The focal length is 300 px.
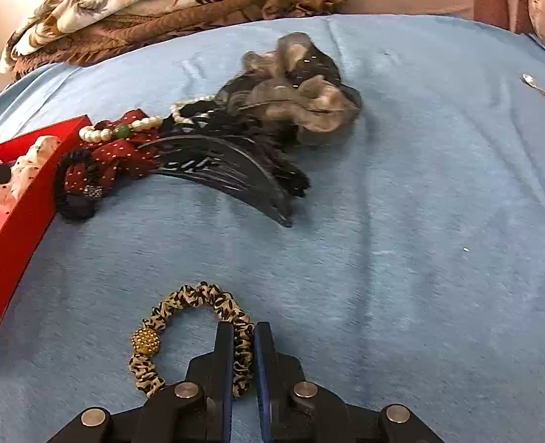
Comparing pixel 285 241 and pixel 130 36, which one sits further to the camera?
pixel 130 36

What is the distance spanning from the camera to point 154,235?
16.9 cm

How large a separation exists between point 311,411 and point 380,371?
0.05 m

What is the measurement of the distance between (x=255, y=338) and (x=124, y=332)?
7.2 cm

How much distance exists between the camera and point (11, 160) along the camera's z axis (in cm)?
27.6

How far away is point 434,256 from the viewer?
135 millimetres

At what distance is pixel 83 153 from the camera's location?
0.604 ft

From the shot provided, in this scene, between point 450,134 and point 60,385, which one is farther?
point 450,134

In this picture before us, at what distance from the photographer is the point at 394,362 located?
0.11 meters

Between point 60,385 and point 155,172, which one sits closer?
point 60,385

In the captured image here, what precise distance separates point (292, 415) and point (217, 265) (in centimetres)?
9.4

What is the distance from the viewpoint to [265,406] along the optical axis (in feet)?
0.23

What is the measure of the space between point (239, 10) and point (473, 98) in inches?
15.14

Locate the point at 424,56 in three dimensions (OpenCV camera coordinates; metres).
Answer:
(0.173, -0.186, 0.266)

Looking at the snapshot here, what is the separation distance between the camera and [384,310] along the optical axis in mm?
123

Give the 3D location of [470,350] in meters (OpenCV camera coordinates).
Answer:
(0.090, 0.053, 0.103)

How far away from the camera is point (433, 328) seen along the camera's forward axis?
11.3 centimetres

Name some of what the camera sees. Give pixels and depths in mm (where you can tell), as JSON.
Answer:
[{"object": "leopard-print scrunchie", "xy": [191, 301], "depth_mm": 135}, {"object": "red dotted bow", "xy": [120, 161], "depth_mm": 191}, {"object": "dark comb", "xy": [230, 174], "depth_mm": 165}, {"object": "pearl bracelet", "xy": [120, 129]}, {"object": "grey scrunchie", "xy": [303, 95], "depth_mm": 169}, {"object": "blue cloth", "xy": [440, 232], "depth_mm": 142}]
